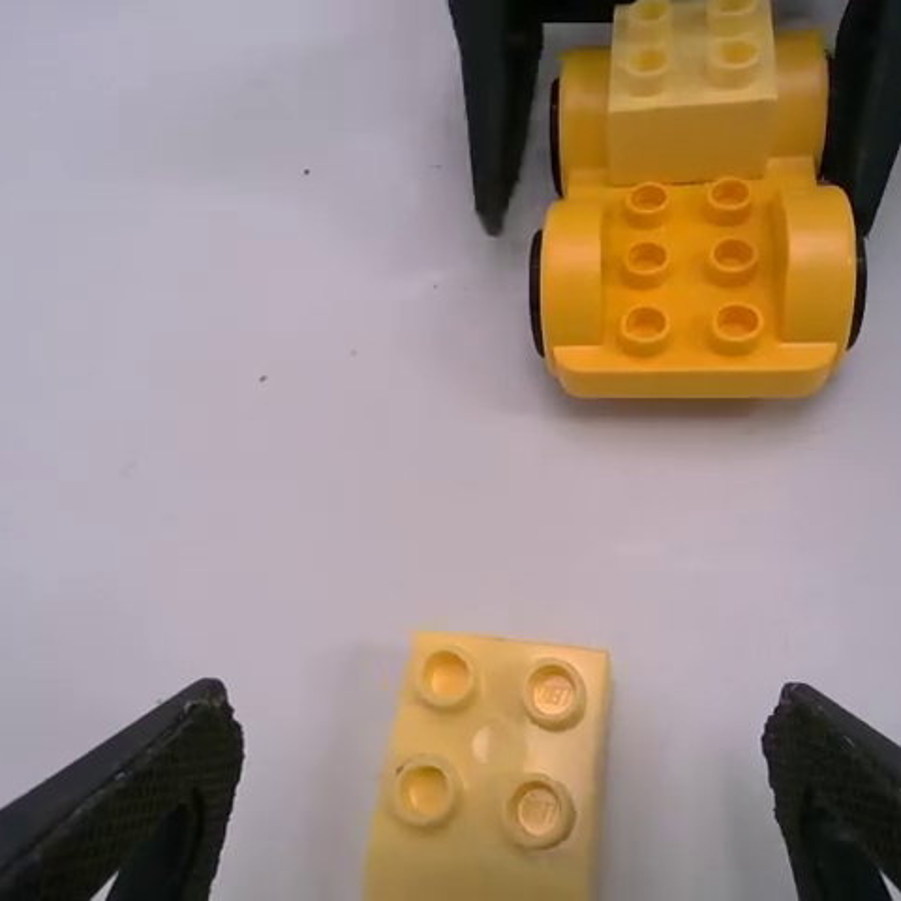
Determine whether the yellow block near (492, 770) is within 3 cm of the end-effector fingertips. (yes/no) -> Yes.
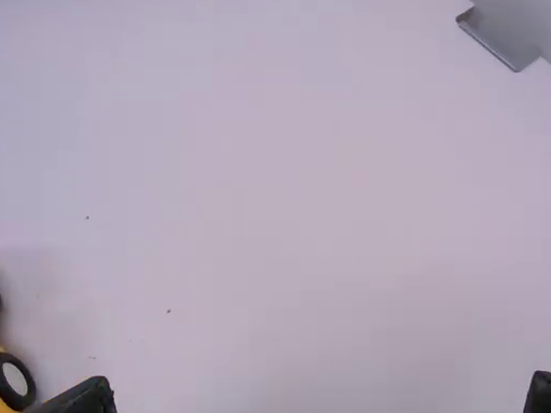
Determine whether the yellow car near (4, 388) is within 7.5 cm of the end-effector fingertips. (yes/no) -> No.
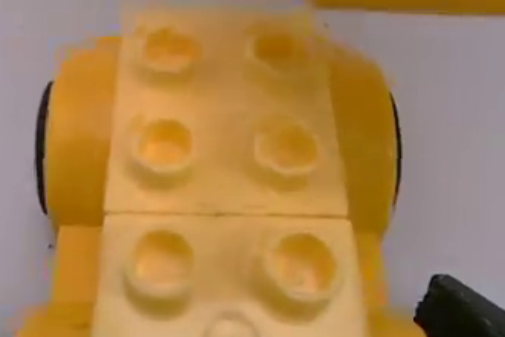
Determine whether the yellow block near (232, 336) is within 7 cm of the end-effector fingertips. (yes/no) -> Yes.
